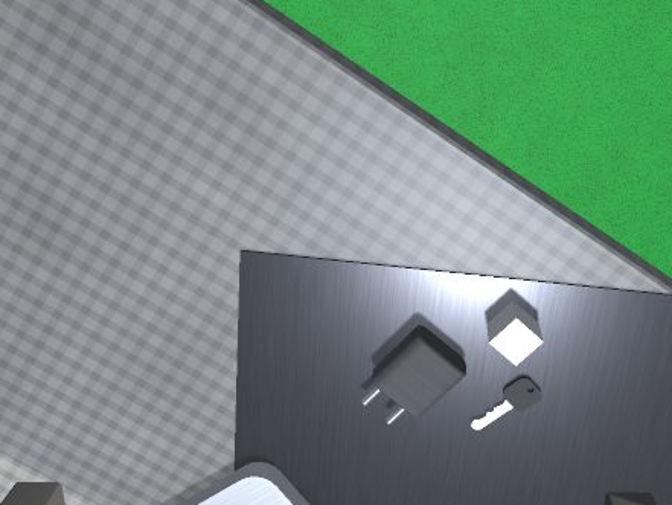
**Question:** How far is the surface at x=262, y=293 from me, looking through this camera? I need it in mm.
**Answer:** Around 467 millimeters

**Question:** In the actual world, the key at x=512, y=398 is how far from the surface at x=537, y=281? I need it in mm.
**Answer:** Around 76 millimeters

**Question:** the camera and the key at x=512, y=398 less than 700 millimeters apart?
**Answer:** Yes

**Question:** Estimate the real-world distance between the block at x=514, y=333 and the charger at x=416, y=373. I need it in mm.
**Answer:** Around 59 millimeters

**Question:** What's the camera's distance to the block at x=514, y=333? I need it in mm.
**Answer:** Around 436 millimeters

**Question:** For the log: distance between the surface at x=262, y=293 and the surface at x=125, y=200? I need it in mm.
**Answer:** Around 92 millimeters

